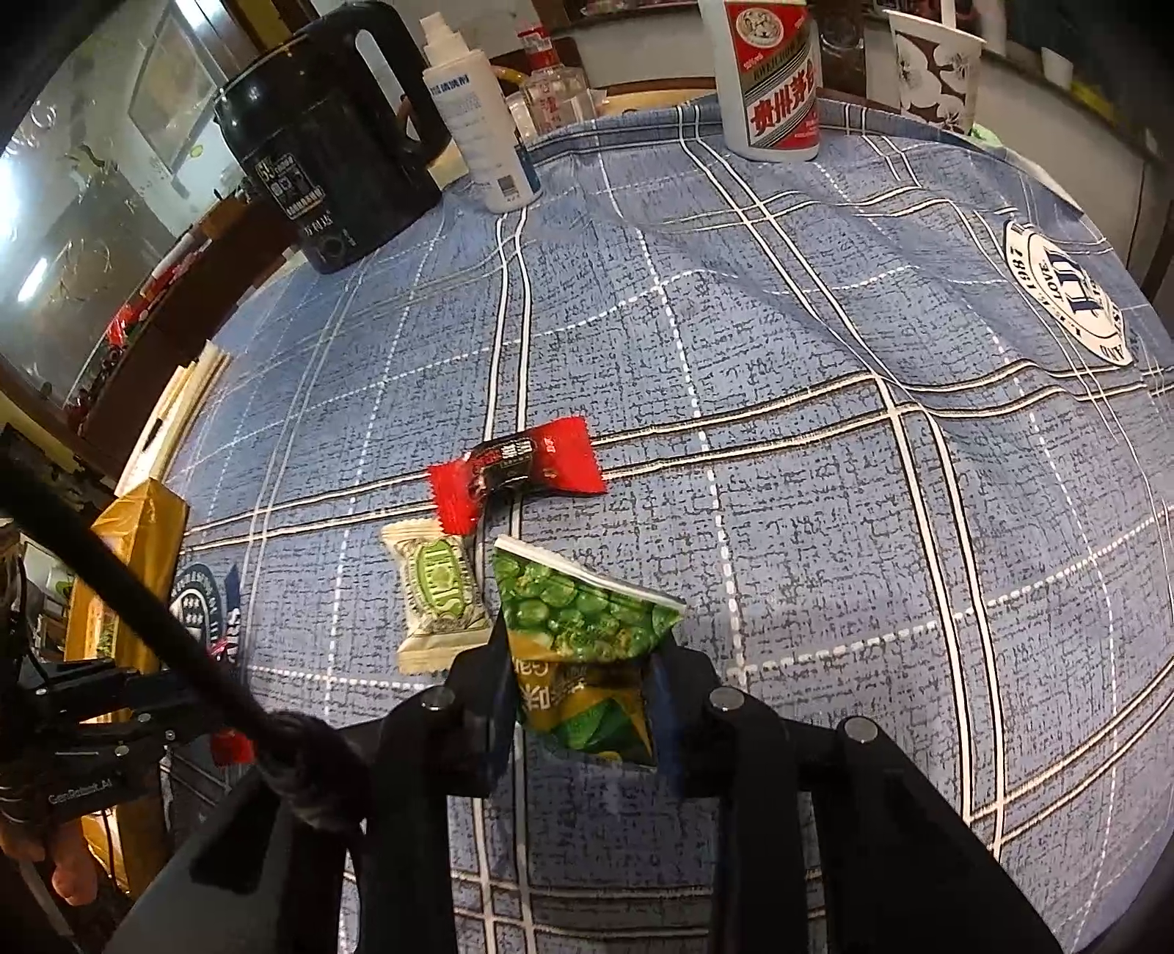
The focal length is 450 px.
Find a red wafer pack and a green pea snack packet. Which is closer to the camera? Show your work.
Red wafer pack: pixel (552, 455), depth ≈ 16.0 cm
Green pea snack packet: pixel (585, 630), depth ≈ 9.7 cm
Comparison: 9.7 < 16.0
Answer: green pea snack packet
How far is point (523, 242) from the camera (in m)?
0.232
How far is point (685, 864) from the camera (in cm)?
9.6
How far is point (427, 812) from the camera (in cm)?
5.1
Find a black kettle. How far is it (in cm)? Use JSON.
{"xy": [320, 160], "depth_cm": 24.9}
